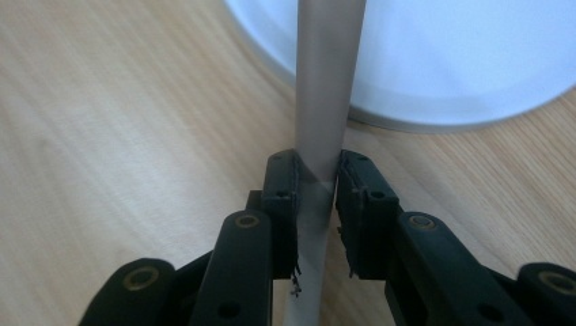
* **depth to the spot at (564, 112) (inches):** 5
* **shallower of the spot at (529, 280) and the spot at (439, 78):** spot at (529, 280)
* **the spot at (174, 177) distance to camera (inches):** 5
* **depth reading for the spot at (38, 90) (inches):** 5
